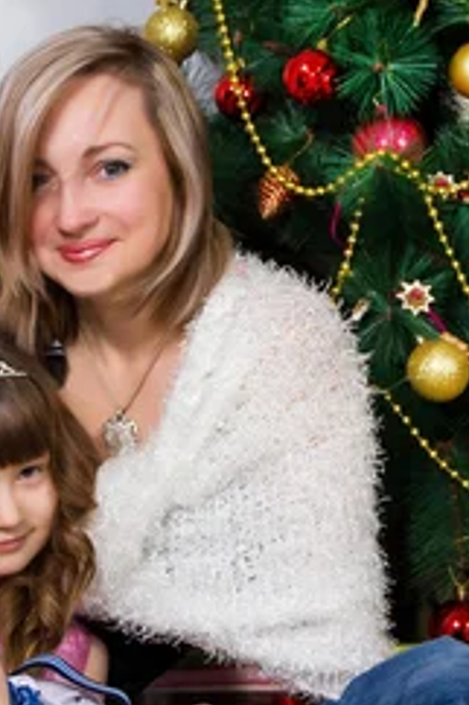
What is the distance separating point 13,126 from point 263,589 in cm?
65

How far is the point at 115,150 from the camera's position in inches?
92.1

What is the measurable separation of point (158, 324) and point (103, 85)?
316 mm

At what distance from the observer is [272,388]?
2358 millimetres

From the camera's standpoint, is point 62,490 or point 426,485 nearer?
point 62,490

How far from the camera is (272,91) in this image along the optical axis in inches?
111

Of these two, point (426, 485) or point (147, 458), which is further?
point (426, 485)

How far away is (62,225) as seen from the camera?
232 cm

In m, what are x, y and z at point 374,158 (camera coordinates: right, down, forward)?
(0.19, -0.27, 2.61)

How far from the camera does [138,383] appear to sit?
243 cm

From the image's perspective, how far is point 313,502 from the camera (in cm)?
236

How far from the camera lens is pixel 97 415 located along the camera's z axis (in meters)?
2.40

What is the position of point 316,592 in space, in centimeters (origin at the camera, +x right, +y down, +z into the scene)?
(10, 29, 233)

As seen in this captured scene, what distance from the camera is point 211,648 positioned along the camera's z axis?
7.59ft

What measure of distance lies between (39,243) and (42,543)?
41cm

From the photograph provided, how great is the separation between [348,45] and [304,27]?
0.25ft

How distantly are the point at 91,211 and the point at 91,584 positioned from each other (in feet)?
1.50

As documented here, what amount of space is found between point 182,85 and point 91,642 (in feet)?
2.35

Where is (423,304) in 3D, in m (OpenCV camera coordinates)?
(0.26, -0.07, 2.62)

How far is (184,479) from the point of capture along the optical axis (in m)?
2.30
